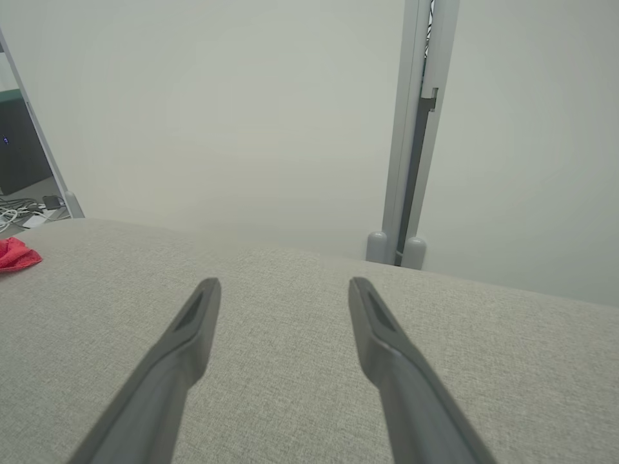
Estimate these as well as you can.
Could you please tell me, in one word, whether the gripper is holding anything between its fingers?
No
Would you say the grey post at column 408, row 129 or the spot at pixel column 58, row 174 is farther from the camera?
spot at pixel column 58, row 174
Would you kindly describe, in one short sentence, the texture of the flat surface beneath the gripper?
It has a fine, speckled, fabric-like texture in light grey.
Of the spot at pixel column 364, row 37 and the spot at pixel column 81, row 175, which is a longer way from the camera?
spot at pixel column 81, row 175
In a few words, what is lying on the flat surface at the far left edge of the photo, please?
A piece of red cloth
